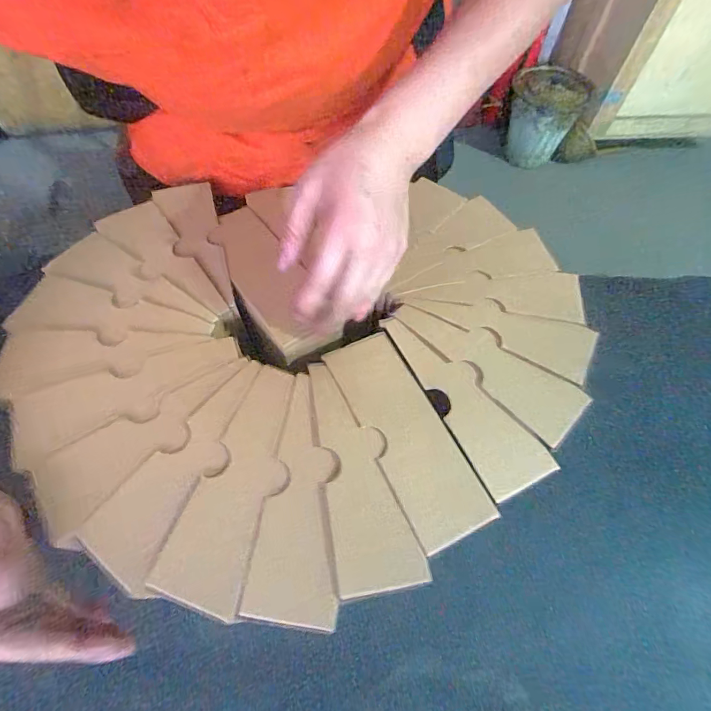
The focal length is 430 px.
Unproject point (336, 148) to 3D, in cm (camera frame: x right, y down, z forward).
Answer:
(-1.3, -13.9, 28.6)

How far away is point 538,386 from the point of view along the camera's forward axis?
33.2 cm

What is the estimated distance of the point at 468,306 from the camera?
0.366 metres

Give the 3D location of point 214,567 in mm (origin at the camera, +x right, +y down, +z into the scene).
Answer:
(-85, 129, 259)

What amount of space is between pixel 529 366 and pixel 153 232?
35.0cm

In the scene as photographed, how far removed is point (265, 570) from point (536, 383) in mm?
237

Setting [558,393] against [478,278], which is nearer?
[558,393]

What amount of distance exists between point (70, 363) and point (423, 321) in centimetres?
27.6

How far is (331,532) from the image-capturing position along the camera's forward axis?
0.269 m

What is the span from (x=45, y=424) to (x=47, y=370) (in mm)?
44

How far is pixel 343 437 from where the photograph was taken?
301 mm

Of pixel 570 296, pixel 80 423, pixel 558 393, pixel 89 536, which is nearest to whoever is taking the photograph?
pixel 89 536

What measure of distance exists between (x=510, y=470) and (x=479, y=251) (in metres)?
0.203

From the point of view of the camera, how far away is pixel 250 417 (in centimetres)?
30.5

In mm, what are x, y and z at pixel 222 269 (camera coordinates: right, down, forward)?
(-116, -76, 374)

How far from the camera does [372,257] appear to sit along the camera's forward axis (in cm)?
28.7

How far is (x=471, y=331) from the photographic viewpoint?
1.163 ft

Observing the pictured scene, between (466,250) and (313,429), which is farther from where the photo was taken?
(466,250)

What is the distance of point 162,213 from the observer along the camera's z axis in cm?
40.1

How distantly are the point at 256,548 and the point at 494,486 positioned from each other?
0.162 metres

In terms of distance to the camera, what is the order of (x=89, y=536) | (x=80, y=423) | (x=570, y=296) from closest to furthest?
1. (x=89, y=536)
2. (x=80, y=423)
3. (x=570, y=296)

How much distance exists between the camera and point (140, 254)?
1.241ft

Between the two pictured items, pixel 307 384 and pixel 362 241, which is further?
pixel 307 384
